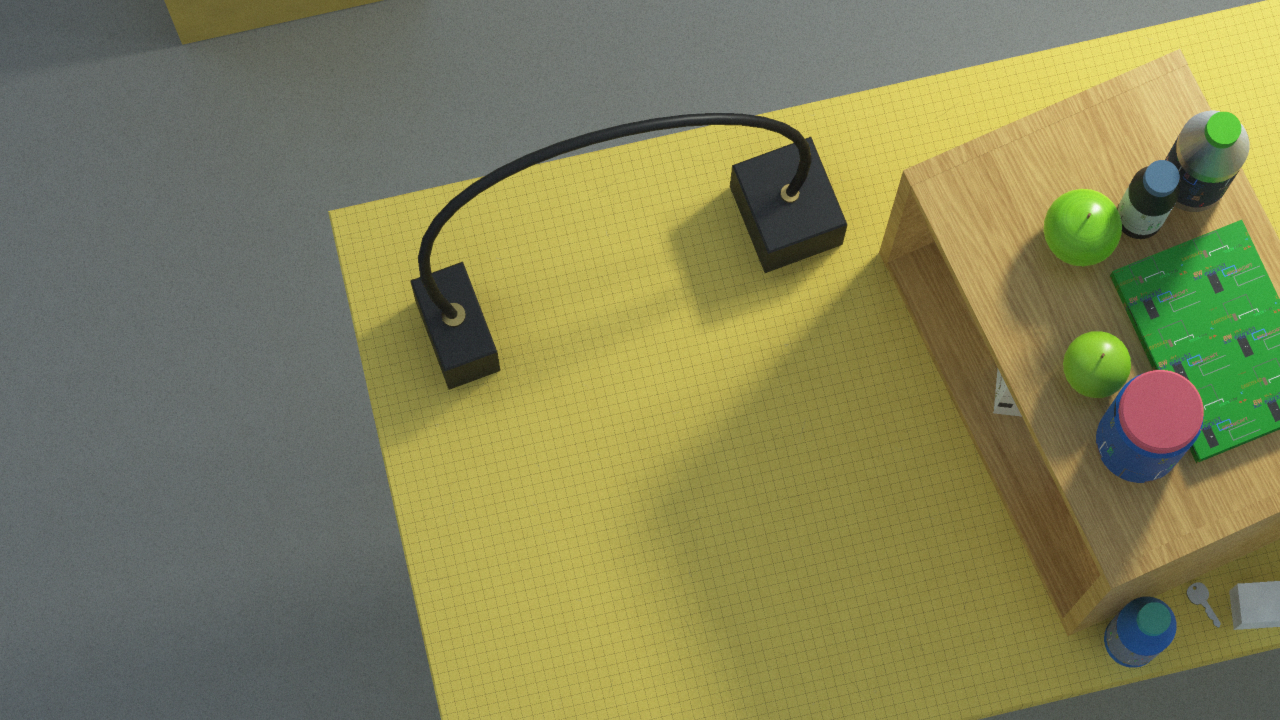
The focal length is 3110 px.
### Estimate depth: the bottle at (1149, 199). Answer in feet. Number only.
9.0

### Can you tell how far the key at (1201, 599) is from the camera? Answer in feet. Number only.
10.0

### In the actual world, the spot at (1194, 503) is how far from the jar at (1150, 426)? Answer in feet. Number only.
0.5

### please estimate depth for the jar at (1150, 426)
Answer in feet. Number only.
8.7

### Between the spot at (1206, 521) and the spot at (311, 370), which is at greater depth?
spot at (311, 370)

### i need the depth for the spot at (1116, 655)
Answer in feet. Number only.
9.8

